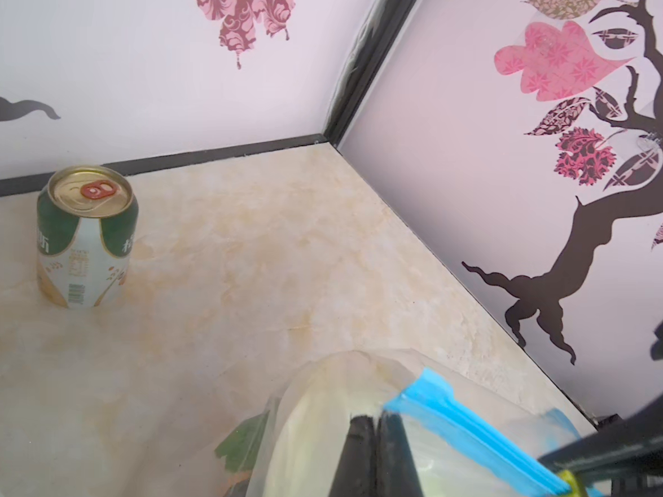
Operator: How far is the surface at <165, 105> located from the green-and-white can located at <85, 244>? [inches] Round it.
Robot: 11 in
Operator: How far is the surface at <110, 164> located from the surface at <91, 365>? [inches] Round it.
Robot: 10 in
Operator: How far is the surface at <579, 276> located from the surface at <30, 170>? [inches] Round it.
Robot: 30 in
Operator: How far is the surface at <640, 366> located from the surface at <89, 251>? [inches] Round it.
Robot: 30 in
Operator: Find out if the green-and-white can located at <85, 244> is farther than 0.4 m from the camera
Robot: No
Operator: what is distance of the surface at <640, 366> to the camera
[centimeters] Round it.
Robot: 57 cm
